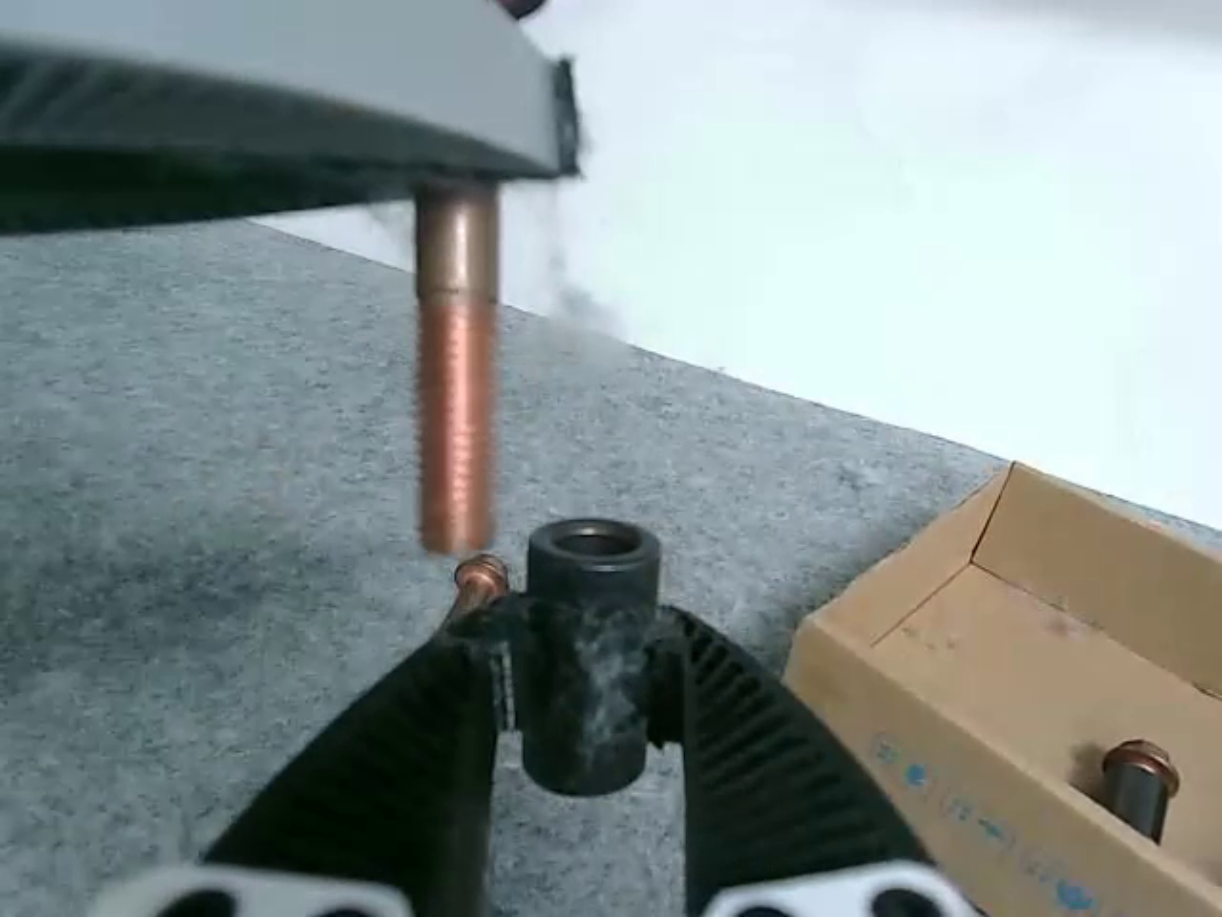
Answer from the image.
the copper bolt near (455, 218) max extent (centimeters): 3.9
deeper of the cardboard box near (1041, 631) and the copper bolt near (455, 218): cardboard box
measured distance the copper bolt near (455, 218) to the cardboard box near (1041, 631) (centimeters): 31.5
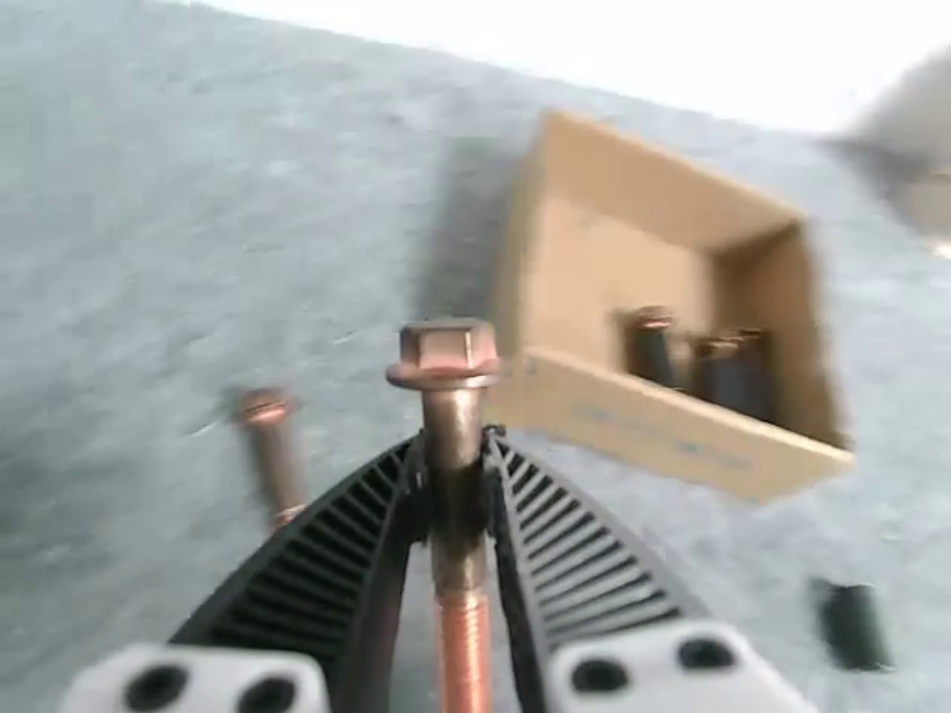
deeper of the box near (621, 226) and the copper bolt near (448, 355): box
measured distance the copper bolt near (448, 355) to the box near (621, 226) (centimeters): 29.5
